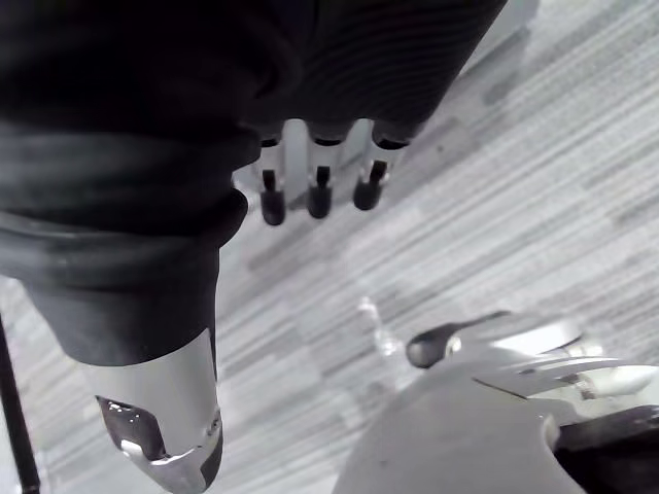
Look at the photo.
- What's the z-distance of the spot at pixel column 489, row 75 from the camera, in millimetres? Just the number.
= 498
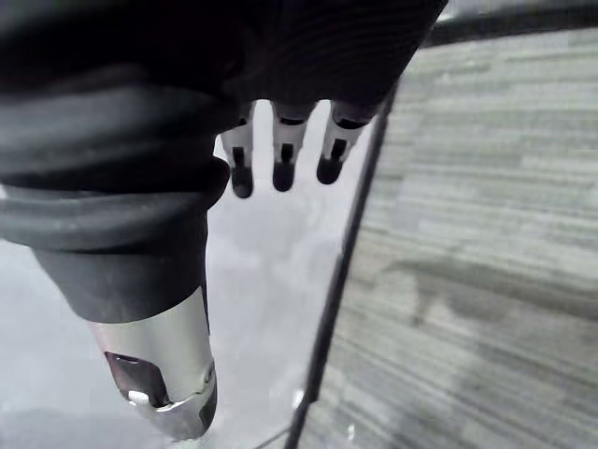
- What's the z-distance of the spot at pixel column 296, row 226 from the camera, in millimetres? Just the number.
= 448
